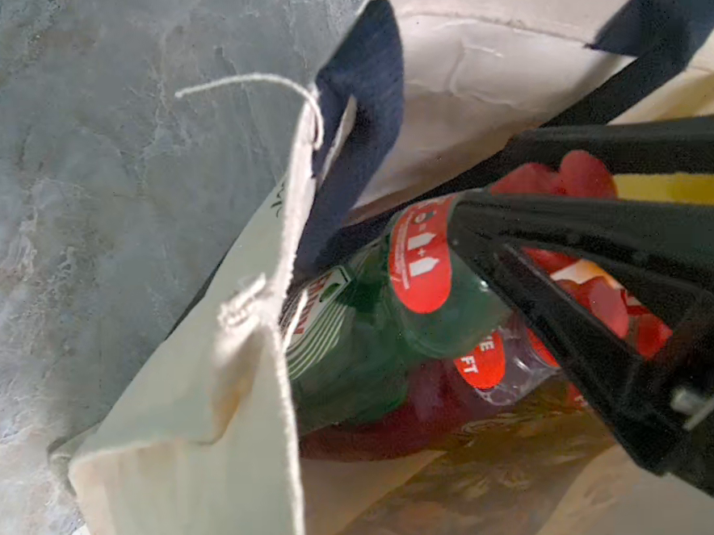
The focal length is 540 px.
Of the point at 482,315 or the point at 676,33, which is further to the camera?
the point at 676,33

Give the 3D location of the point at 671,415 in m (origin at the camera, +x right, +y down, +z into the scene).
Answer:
(0.074, 0.034, 0.143)

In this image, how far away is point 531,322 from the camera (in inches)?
6.50

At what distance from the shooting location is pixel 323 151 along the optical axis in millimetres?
146

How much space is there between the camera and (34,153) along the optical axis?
31.5 cm

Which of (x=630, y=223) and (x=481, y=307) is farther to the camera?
(x=481, y=307)

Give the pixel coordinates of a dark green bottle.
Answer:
[375, 324]

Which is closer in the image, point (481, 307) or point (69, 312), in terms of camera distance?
point (481, 307)

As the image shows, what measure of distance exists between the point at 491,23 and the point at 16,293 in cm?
26.9

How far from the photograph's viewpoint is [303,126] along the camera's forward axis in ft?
0.434

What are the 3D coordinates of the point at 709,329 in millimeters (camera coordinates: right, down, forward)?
(76, 14, 134)

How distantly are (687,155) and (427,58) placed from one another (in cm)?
8.6

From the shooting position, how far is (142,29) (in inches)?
15.28

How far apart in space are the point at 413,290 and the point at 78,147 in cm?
25.9

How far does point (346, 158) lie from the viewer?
159 millimetres

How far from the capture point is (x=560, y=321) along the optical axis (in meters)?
0.159

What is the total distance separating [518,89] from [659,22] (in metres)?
0.052

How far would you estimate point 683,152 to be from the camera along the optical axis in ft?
0.537
